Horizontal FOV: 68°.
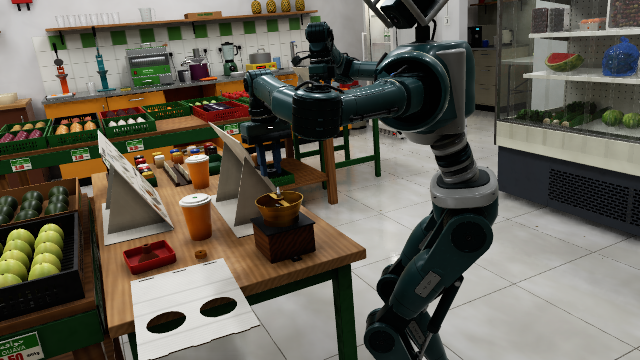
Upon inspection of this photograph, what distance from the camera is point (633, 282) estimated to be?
2342 millimetres

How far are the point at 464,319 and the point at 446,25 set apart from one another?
4.036m

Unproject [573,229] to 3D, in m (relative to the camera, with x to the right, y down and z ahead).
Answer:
(1.575, 0.308, 2.962)

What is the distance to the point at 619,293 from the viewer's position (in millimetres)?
2263

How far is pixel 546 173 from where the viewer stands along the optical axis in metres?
3.194

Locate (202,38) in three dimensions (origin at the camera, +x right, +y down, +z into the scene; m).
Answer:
(-1.380, -1.662, 5.598)

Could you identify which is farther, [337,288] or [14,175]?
[14,175]

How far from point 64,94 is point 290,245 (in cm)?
428.5

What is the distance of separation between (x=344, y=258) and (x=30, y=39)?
16.528ft

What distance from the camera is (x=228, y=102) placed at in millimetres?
3615

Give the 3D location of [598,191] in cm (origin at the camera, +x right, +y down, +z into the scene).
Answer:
(172.5, 7.1, 295.2)

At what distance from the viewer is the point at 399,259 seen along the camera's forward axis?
1.596m

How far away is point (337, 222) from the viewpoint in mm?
3393

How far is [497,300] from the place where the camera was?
2293 millimetres

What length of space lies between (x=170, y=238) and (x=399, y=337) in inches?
27.71

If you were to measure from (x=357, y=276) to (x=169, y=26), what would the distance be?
4071 millimetres

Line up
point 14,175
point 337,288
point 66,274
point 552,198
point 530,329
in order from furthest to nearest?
point 14,175
point 552,198
point 530,329
point 337,288
point 66,274

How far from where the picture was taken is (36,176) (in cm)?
460.3

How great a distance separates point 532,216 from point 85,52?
465.9cm

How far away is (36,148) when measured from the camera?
2756mm

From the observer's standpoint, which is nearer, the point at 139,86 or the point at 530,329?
the point at 530,329

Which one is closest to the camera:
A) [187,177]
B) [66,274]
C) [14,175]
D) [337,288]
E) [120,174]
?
[66,274]

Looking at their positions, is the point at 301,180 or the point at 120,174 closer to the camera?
the point at 120,174
